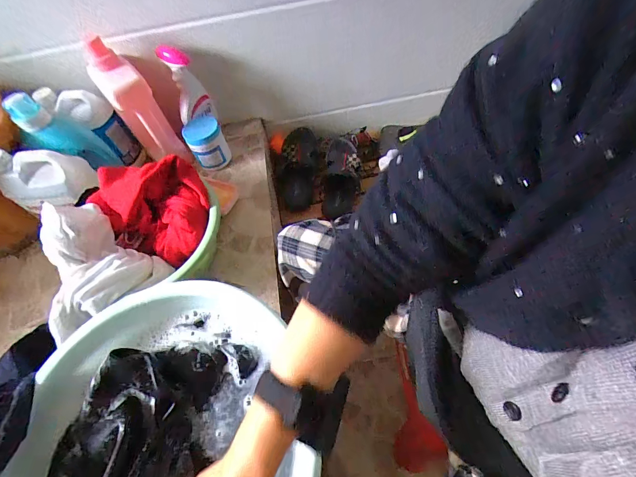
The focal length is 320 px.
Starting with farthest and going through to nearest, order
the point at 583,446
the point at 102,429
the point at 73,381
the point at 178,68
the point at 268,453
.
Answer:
the point at 178,68, the point at 73,381, the point at 102,429, the point at 268,453, the point at 583,446

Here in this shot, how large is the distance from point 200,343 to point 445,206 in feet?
1.43

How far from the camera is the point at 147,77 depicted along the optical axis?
824 mm

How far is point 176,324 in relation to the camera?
0.53 meters

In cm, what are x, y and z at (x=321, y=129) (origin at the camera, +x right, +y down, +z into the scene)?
(1.2, -35.6, 105.5)

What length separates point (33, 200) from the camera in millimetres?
670

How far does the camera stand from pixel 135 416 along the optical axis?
1.400 feet

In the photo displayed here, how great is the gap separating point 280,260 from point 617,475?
1.613 feet

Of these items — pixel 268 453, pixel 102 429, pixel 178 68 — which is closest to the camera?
pixel 268 453

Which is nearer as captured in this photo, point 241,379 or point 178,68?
point 241,379

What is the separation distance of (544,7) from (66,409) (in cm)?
67.9

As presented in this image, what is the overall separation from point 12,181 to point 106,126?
22.2 centimetres

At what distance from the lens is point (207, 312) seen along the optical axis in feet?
1.74

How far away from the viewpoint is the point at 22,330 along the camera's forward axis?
0.68m

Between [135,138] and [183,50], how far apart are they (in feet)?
0.81

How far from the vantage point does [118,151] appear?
804mm

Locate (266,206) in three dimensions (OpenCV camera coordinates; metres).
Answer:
(-0.131, -0.083, 0.821)

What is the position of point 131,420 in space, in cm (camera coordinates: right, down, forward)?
(-24.4, 23.8, 42.3)

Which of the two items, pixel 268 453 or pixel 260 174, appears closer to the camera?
pixel 268 453

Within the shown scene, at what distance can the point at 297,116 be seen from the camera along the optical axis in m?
1.00

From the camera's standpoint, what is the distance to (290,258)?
0.58 m

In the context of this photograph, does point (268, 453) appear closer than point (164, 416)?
Yes

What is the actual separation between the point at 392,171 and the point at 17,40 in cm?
113.4
